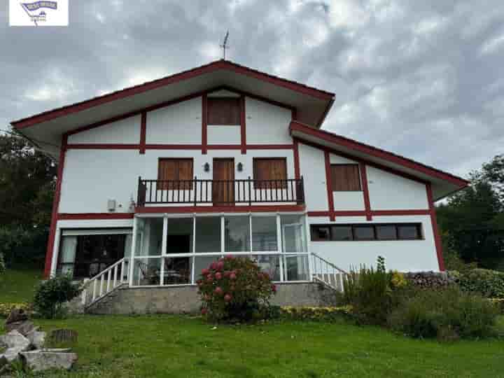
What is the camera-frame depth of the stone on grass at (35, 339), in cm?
489.8
